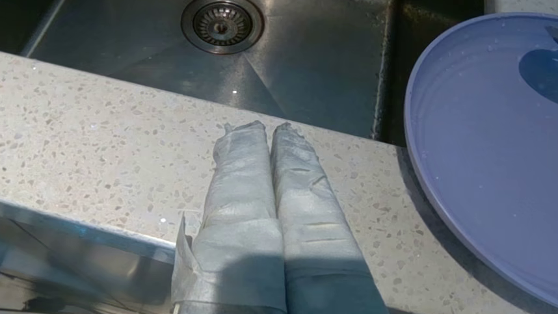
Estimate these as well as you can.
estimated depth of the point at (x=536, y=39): 30.2cm
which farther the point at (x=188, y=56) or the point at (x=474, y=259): the point at (x=188, y=56)
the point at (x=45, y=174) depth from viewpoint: 22.9cm
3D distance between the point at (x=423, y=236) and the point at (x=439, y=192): 2.6cm
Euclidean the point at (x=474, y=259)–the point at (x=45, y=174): 24.6cm
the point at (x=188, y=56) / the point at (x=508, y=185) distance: 42.6cm
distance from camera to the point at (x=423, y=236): 24.5cm
